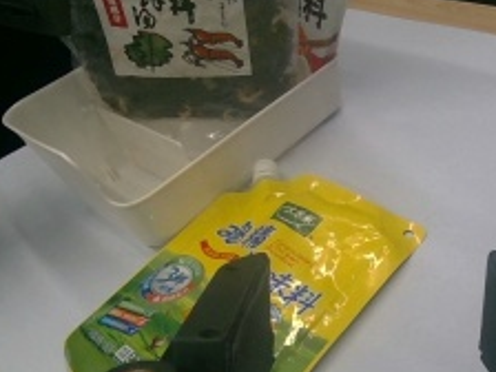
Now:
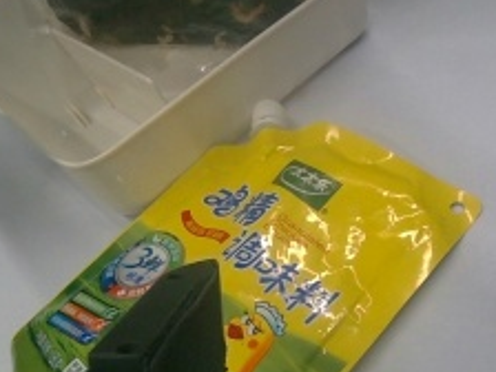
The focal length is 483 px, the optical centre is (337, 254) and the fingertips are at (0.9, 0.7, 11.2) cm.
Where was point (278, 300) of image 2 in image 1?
[277, 299]
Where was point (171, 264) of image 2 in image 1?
[194, 278]
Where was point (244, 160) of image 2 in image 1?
[247, 203]
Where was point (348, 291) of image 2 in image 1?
[328, 292]
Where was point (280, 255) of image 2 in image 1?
[278, 269]
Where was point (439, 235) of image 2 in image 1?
[395, 253]
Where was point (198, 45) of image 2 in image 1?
[209, 118]
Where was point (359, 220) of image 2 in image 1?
[336, 243]
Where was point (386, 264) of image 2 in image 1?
[356, 273]
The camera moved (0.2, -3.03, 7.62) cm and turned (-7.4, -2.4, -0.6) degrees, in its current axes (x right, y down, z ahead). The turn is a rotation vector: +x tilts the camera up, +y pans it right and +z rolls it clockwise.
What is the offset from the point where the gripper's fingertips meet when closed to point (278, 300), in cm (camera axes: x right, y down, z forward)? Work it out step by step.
In image 1: (277, 299)
Lens distortion: small
Without the rotation = (277, 299) rotated by (7.4, 2.4, 0.6) degrees = (298, 236)
Disparity in y = 236 - 300 = -64 px
Pixels from centre = 236 - 254 = -18 px
Depth = (focal length * move down - pixels from centre * move ahead) / disparity = (483 * (-3.03) - (-18) * 7.62) / (-64) = (-1463.49 - (-137.16)) / (-64) = -1326.33 / (-64) = 20.7 cm
Right of the camera = (x - centre x) * depth / focal length = (278 - 337) * 20.7 / 483 = -2.5 cm
Down from the camera = (y - centre y) * depth / focal length = (300 - 254) * 20.7 / 483 = 2.0 cm
From the fingertips = (right, down, depth) - fingertips = (-2.5, 2.0, 20.7) - (0.9, 0.7, 11.2) = (-3.4, 1.3, 9.5) cm
If I closed now, would that point be between the fingertips? no
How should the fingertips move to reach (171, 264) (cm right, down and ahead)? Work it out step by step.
In image 1: (194, 278)
Lens distortion: small
Without the rotation = (194, 278) rotated by (7.4, 2.4, 0.6) degrees = (216, 214)
Disparity in y = 214 - 264 = -50 px
Pixels from centre = 214 - 254 = -40 px
Depth = (focal length * move down - pixels from centre * move ahead) / disparity = (483 * (-3.03) - (-40) * 7.62) / (-50) = (-1463.49 - (-304.8)) / (-50) = -1158.69 / (-50) = 23.2 cm
Right of the camera = (x - centre x) * depth / focal length = (171 - 337) * 23.2 / 483 = -8.0 cm
Down from the camera = (y - centre y) * depth / focal length = (264 - 254) * 23.2 / 483 = 0.5 cm
From the fingertips = (right, down, depth) - fingertips = (-8.0, 0.5, 23.2) - (0.9, 0.7, 11.2) = (-8.9, -0.2, 12.0) cm
If I closed now, would that point be between the fingertips? no
